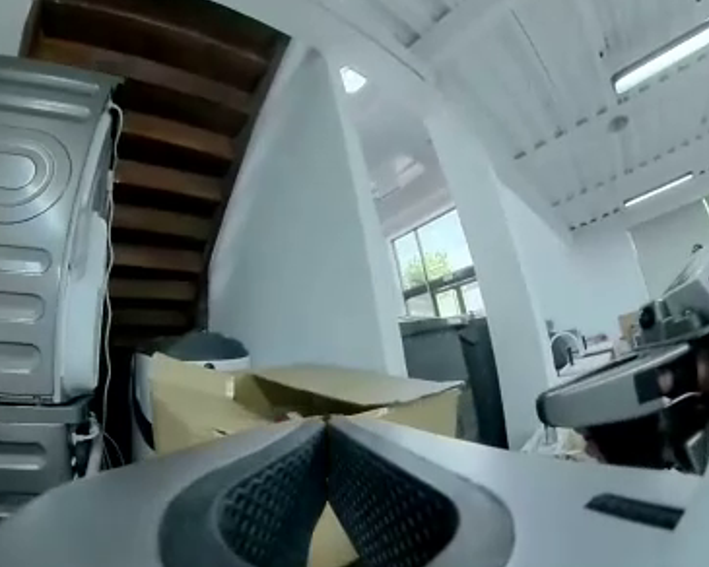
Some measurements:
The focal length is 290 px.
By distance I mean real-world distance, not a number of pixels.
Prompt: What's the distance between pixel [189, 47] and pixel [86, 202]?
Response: 113 centimeters

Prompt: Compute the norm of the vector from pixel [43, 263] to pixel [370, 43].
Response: 164 centimeters

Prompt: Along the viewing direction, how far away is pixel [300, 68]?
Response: 140 centimeters

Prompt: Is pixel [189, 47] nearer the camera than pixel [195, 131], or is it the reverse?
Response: pixel [189, 47]

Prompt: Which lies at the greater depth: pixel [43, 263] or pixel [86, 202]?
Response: pixel [86, 202]

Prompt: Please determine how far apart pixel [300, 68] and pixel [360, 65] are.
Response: 34 centimeters

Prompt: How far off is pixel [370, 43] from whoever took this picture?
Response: 126 centimeters

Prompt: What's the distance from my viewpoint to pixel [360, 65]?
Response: 138 centimeters

